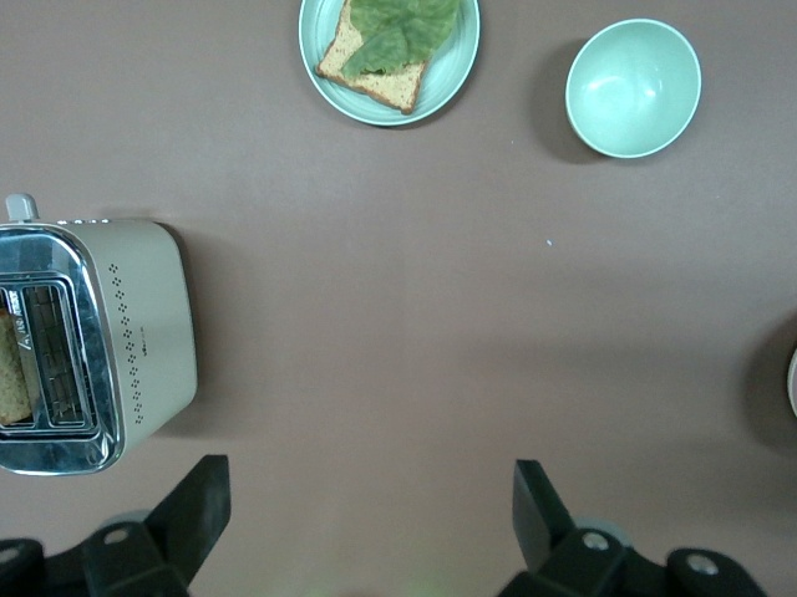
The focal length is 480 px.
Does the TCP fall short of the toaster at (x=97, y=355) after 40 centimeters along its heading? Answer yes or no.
No
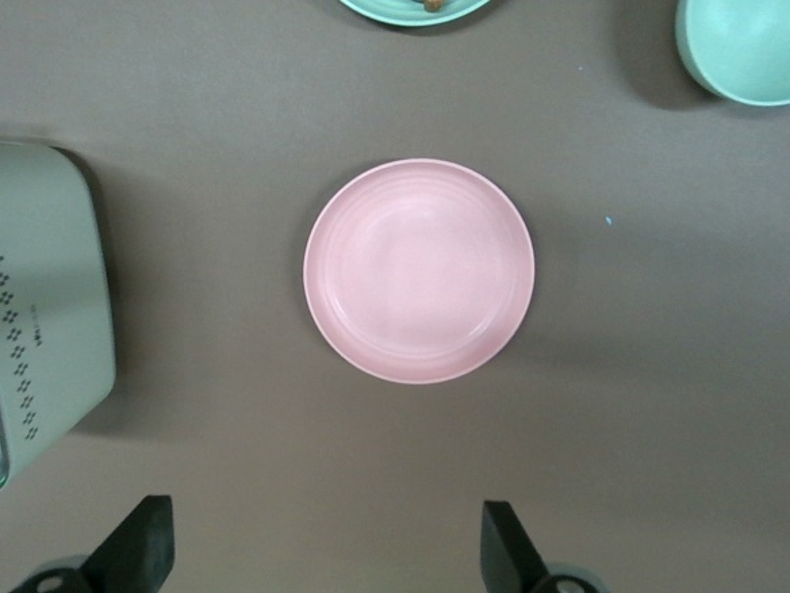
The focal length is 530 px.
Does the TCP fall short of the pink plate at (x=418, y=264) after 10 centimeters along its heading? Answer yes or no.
Yes
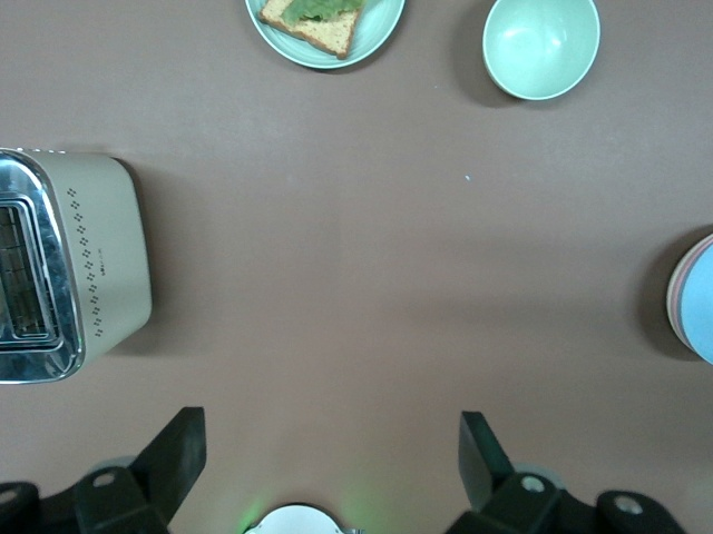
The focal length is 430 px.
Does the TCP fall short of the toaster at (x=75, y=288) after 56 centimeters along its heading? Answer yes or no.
No
